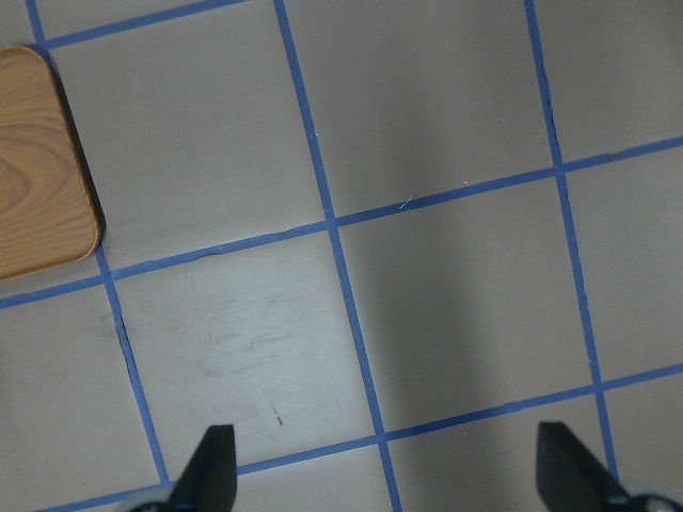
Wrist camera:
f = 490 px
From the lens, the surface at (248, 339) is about 52.6 cm away.
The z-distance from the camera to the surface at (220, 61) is 49.6 cm.
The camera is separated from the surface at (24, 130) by 49.9 cm.
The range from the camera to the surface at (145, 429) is 53.6 cm.
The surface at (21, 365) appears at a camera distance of 52.7 cm.
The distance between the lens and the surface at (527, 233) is 51.7 cm.
